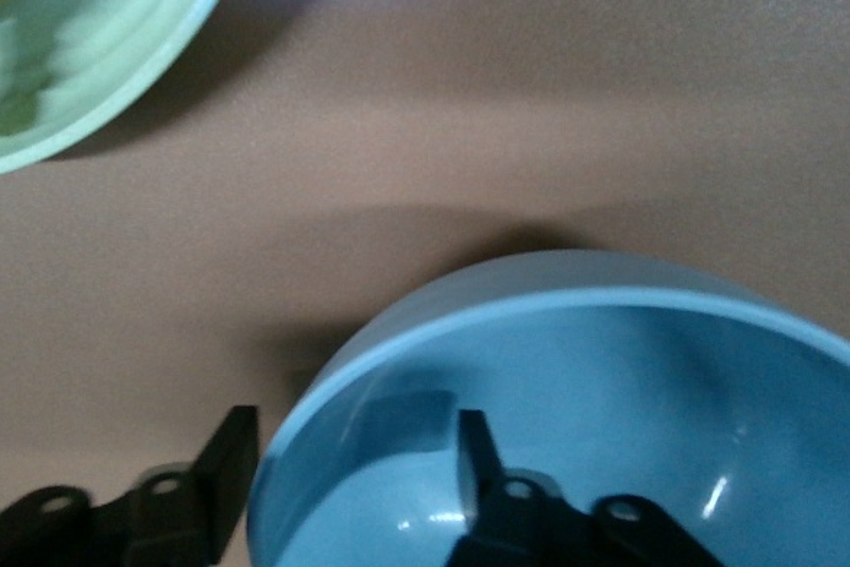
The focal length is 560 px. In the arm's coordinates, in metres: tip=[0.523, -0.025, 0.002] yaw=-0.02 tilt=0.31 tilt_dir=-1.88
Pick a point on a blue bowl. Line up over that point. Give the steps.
Blue bowl: pixel (623, 373)
Going straight down, the gripper lands at: (356, 455)
Gap right in the image ~ 0.073 m
Gap up in the image ~ 0.029 m
Image right, in the arm's axes = (cos(yaw), sin(yaw)) = (cos(-0.02), sin(-0.02)) = (1.000, -0.020)
Image up, in the arm's axes = (-sin(yaw), cos(yaw)) = (0.020, 1.000)
Move = gap right * image right + gap up * image up = 0.073 * (1.000, -0.020) + 0.029 * (0.020, 1.000) = (0.074, 0.028) m
Goal = tip + move = (0.523, -0.025) + (0.074, 0.028) = (0.597, 0.003) m
Length of the move = sqrt(0.074**2 + 0.028**2) = 0.079 m
Lined up before moving (within 0.02 m)? 0.079 >= 0.02, so no
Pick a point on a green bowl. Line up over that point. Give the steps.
Green bowl: pixel (100, 20)
Going straight down, the gripper lands at: (356, 455)
Gap right in the image ~ -0.051 m
Gap up in the image ~ 0.120 m
Image right, in the arm's axes = (cos(yaw), sin(yaw)) = (cos(-0.02), sin(-0.02)) = (1.000, -0.020)
Image up, in the arm's axes = (-sin(yaw), cos(yaw)) = (0.020, 1.000)
Move = gap right * image right + gap up * image up = -0.051 * (1.000, -0.020) + 0.120 * (0.020, 1.000) = (-0.049, 0.121) m
Goal = tip + move = (0.523, -0.025) + (-0.049, 0.121) = (0.474, 0.096) m
Length of the move = sqrt((-0.049)**2 + 0.121**2) = 0.131 m
Lined up before moving (within 0.02 m)? 0.131 >= 0.02, so no
